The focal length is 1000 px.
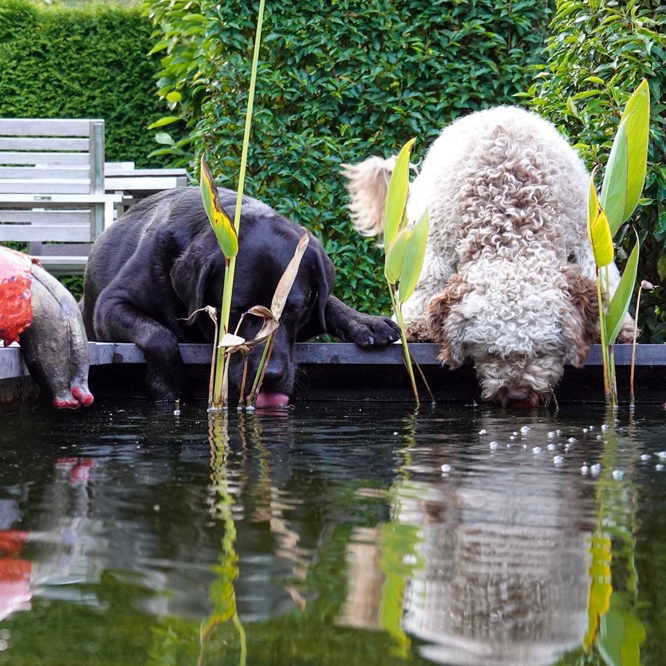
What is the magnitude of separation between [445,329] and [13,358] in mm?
1734

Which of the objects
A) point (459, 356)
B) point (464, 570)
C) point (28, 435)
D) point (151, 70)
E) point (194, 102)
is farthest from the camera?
point (151, 70)

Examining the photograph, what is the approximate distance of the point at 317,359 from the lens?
14.5 feet

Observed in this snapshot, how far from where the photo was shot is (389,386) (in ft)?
15.2

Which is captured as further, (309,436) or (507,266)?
(507,266)

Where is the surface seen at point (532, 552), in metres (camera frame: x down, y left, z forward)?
(0.34, -0.31, 1.55)

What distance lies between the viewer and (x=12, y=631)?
1.15m

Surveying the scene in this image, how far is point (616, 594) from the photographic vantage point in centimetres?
132

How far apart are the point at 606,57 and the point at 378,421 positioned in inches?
108

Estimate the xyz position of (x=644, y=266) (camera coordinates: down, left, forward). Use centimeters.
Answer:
(-37, -174, 562)

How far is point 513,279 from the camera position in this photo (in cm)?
418

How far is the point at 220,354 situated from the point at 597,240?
1.57 m

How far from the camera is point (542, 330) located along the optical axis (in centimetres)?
406

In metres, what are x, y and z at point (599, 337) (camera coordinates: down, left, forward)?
(0.02, -1.14, 4.29)

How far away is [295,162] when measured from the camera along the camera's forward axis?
23.5 feet

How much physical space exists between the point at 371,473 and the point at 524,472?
361 mm

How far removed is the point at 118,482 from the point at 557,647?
1233 mm

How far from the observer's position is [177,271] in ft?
14.3

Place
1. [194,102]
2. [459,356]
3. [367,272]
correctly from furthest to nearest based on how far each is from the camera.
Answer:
[194,102] > [367,272] > [459,356]

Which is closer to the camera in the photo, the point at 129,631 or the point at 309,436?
the point at 129,631

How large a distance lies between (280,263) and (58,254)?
5.31m

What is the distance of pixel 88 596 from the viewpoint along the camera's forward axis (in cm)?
128

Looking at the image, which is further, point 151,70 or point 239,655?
point 151,70
